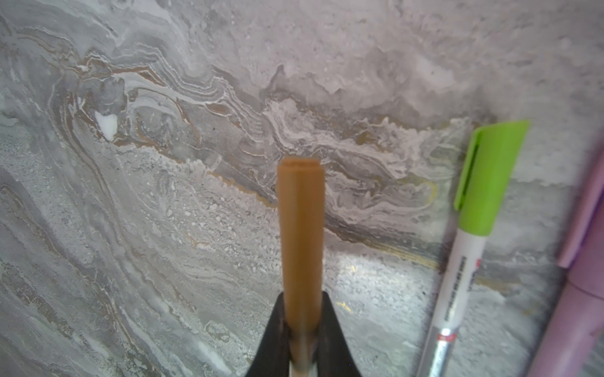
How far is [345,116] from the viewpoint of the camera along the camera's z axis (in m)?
0.099

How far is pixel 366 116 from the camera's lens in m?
0.097

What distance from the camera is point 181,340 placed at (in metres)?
0.173

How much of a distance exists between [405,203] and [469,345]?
75 millimetres

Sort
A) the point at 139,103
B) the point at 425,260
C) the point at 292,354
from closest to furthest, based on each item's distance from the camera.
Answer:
the point at 292,354 → the point at 425,260 → the point at 139,103

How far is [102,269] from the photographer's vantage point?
18.5 centimetres

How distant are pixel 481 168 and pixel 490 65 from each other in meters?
0.037

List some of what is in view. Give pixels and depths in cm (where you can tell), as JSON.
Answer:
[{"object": "tan-brown pen", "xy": [300, 228]}, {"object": "green-capped pen", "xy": [483, 182], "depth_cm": 8.0}]

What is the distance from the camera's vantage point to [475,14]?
0.079m

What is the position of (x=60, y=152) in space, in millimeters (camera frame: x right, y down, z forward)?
(-193, -23, 168)

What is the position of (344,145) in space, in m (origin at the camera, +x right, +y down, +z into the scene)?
(0.019, -0.017, 0.102)

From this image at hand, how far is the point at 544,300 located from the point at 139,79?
0.235m

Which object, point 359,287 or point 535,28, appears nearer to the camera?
point 535,28

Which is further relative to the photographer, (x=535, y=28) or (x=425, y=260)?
(x=425, y=260)

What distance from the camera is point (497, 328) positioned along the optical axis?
99 millimetres

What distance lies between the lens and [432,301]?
106mm

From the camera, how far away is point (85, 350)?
0.743ft

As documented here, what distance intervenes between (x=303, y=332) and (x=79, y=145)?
205 mm
